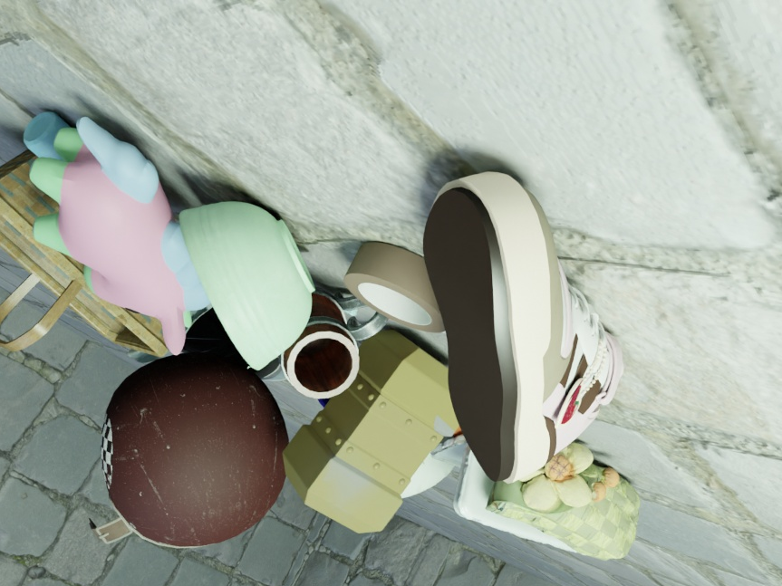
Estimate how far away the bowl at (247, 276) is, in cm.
70.6
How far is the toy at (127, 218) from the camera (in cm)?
74.1
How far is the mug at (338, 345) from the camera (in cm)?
79.0
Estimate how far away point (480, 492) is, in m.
0.964
